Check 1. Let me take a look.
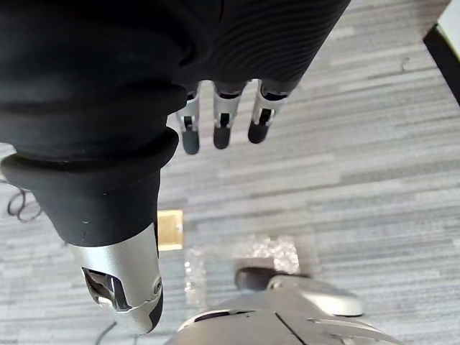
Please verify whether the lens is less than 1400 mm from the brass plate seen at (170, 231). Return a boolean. true
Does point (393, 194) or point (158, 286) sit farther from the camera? point (393, 194)
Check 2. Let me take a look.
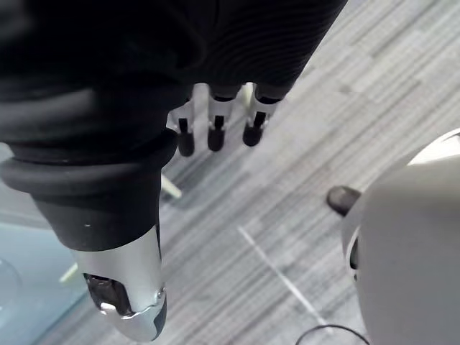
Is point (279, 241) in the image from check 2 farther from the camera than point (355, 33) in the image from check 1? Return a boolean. false
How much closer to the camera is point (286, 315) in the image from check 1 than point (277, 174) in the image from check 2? 447 mm
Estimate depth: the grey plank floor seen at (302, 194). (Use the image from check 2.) about 606 mm
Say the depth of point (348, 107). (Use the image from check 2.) about 633 mm
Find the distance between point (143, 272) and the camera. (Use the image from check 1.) about 81 mm
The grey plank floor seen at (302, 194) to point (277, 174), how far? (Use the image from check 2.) about 92 mm
